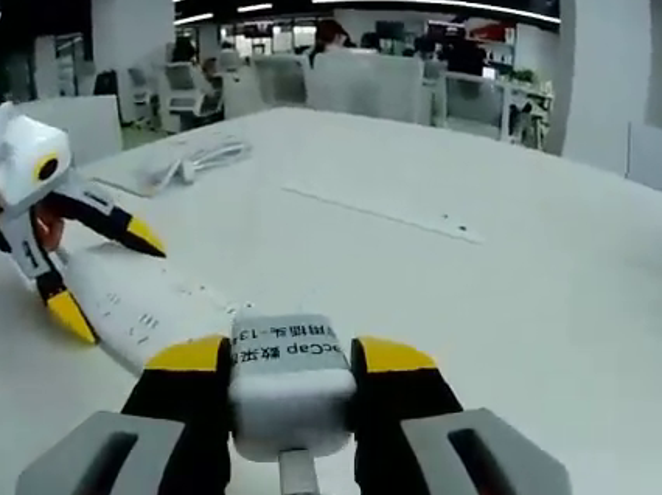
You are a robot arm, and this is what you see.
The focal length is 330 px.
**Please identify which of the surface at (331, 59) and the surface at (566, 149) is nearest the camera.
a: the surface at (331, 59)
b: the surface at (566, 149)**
a: the surface at (331, 59)

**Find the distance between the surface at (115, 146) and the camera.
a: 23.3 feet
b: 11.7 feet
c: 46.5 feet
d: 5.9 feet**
d: 5.9 feet

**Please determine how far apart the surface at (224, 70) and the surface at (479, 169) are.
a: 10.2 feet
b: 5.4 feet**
a: 10.2 feet

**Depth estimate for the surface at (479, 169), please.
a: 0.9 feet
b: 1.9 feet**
b: 1.9 feet

